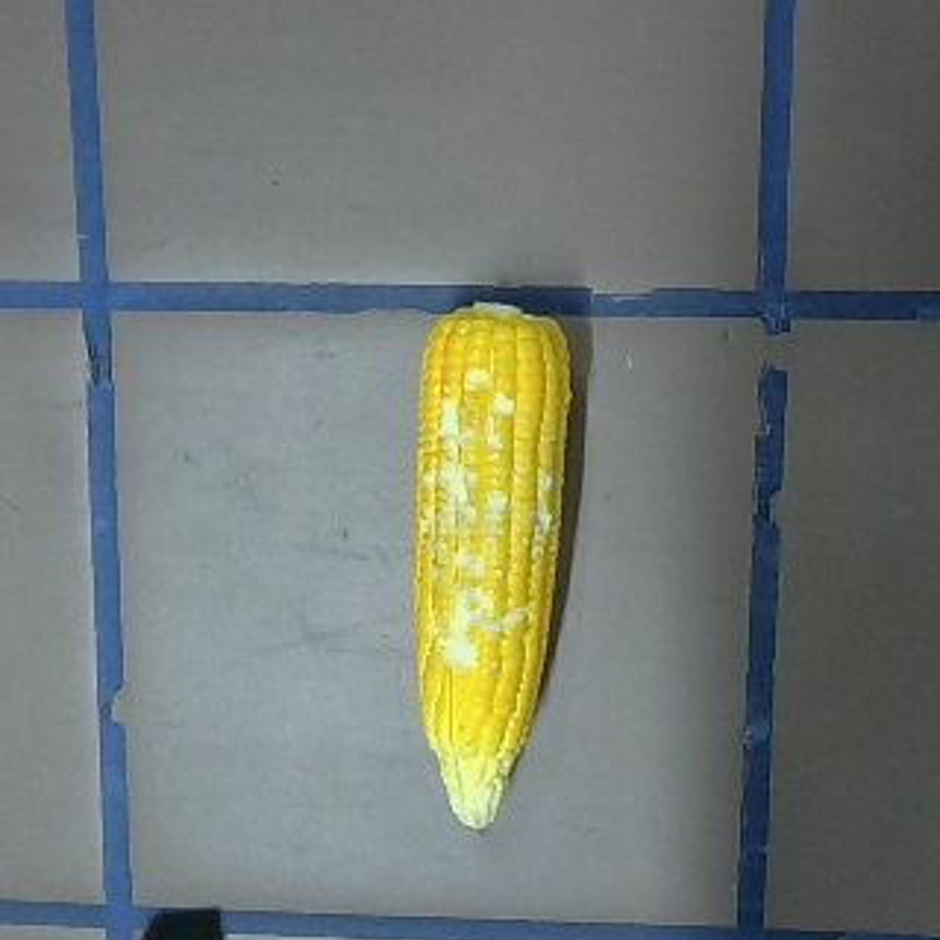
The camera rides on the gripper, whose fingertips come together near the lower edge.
In which direction and by how much should the end effector translate sideways to align with the corn located at (494, 383)?
Left: 22 millimeters
Would the gripper still be short of the corn located at (494, 383) after advancing 200 millimeters in the direction it points?
Yes
Is moving up or moving down in the wrist cam view what aims the gripper at the corn located at (494, 383)?
Up
